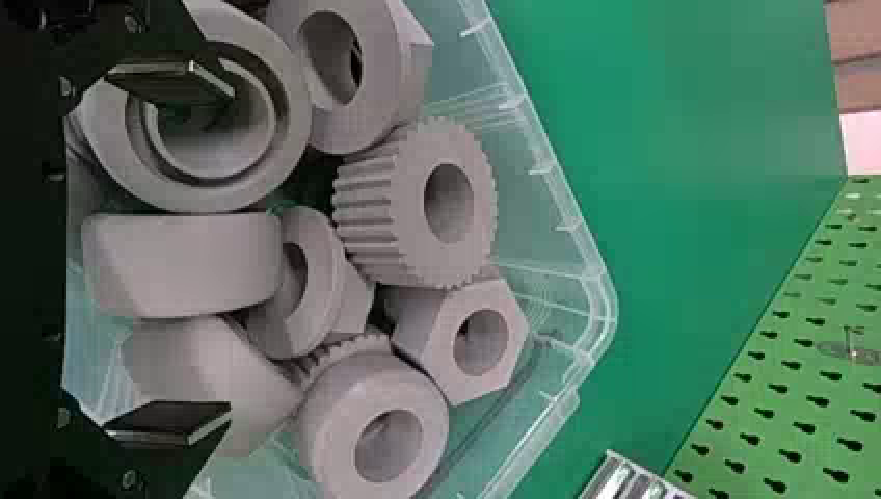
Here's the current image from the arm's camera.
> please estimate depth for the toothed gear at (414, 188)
10.0in.
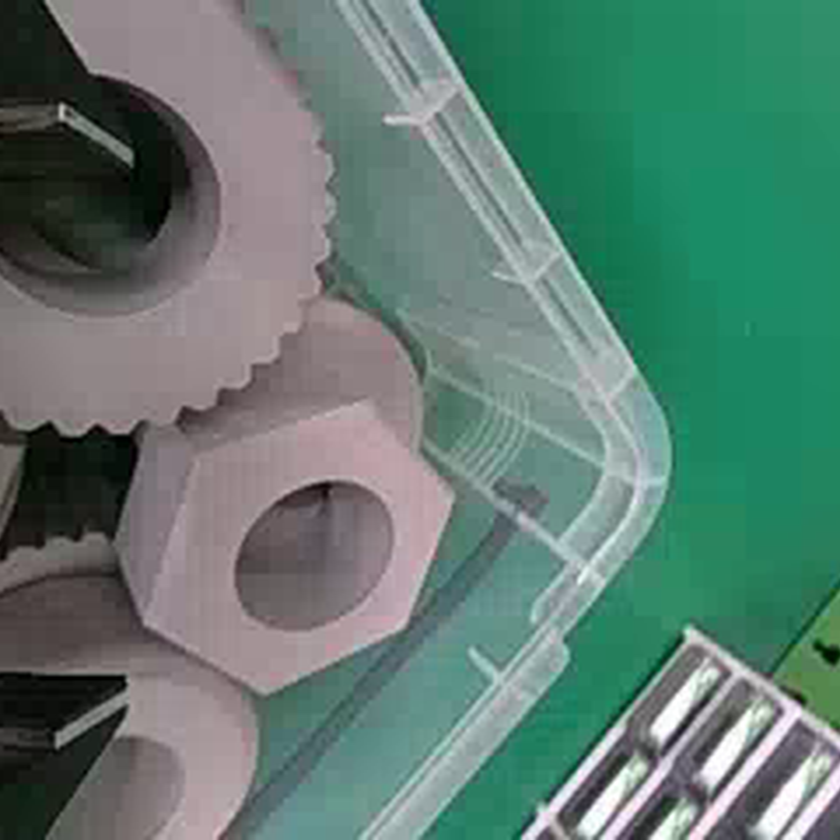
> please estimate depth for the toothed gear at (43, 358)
6.4in.
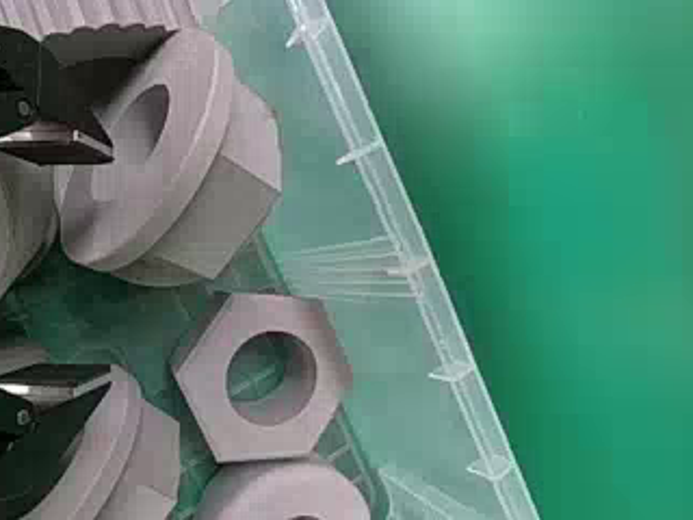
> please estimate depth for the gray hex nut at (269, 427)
9.6in.
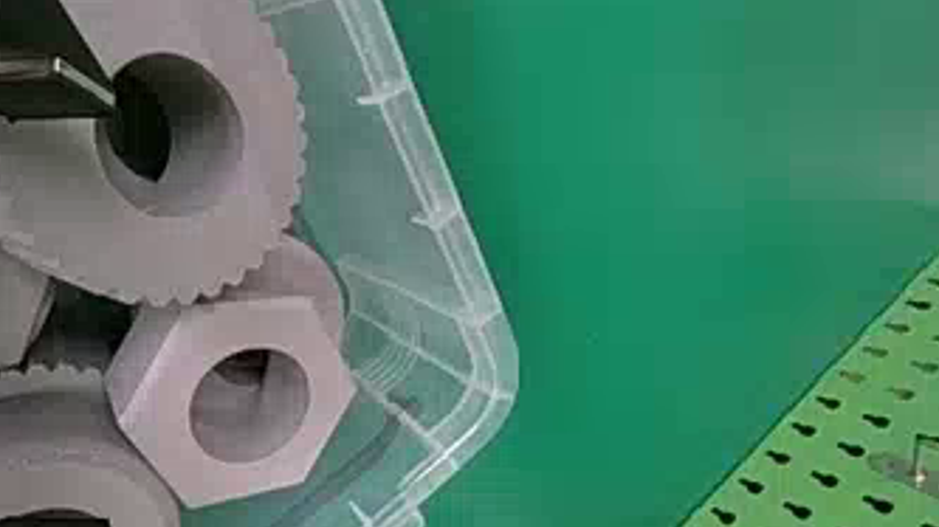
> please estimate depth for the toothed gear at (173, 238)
7.7in.
